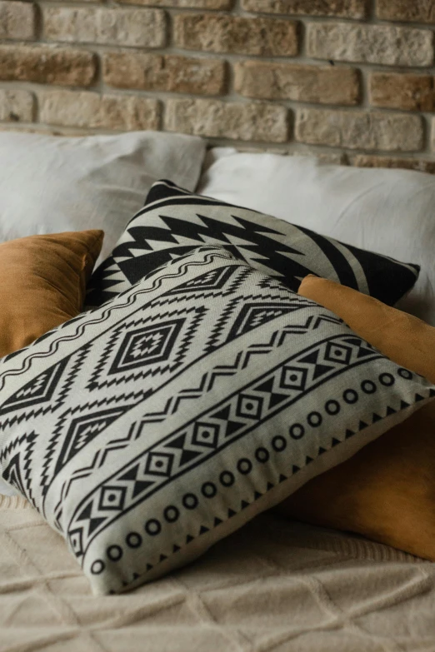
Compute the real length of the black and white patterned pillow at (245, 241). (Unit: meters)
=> 0.43 m
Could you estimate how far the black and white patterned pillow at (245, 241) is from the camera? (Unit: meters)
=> 1.46 m
